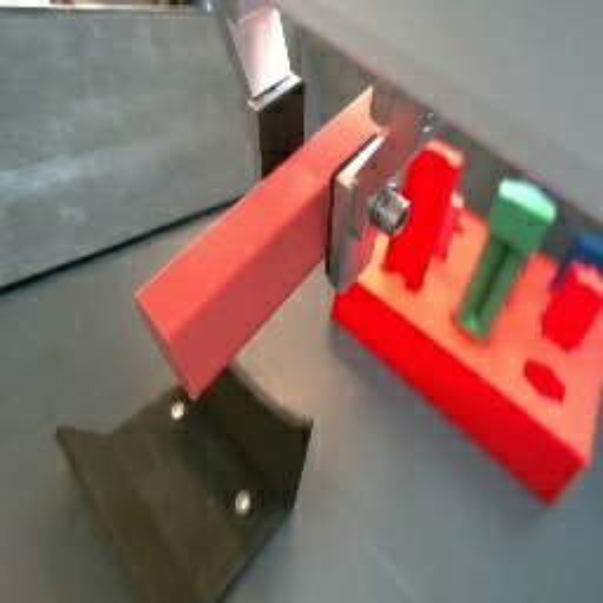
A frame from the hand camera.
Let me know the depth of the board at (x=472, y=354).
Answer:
12.5 in or so.
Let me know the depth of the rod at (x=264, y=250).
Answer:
4.8 in or so.
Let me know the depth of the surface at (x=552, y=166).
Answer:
2.4 in or so.
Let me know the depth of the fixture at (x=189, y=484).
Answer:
10.0 in or so.
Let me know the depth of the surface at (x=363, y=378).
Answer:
13.8 in or so.
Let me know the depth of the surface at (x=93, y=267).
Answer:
15.1 in or so.
